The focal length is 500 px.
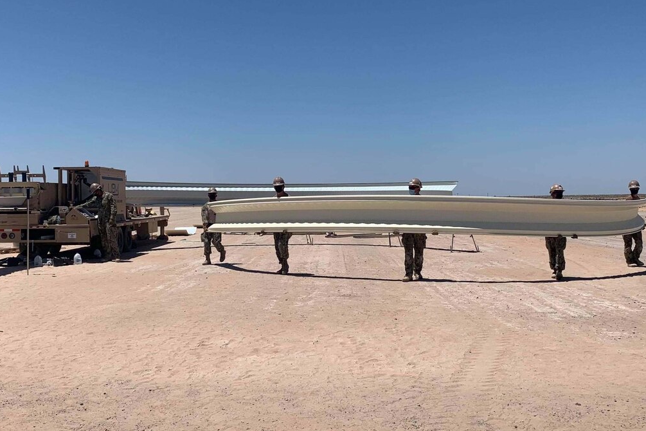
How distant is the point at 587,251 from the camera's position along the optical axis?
1547 cm

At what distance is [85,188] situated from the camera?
1598 cm

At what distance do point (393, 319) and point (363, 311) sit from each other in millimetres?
566

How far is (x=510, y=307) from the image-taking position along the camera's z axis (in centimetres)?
714

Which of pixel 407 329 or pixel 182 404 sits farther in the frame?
pixel 407 329

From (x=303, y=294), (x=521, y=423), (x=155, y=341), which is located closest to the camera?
(x=521, y=423)

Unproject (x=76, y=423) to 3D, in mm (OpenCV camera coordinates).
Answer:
(-1871, 1580, 3785)

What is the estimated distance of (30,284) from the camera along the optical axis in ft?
32.2

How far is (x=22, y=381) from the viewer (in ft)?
15.2

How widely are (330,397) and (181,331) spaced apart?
268 cm

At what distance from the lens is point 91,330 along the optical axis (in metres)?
6.25

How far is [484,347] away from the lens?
539cm

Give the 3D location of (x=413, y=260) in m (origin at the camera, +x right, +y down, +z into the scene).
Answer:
(1.76, 0.88, 9.63)

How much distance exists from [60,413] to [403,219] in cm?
670

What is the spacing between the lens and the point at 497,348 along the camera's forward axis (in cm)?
531

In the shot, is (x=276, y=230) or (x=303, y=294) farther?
(x=276, y=230)

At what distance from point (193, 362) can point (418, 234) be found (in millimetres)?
5550

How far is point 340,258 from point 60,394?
31.0 feet

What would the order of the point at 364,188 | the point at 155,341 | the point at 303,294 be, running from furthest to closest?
1. the point at 364,188
2. the point at 303,294
3. the point at 155,341

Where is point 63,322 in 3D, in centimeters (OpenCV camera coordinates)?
(-349, 144, 668)

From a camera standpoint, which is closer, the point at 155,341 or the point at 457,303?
the point at 155,341

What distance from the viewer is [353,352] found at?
5.33 metres

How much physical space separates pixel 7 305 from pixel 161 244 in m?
11.4
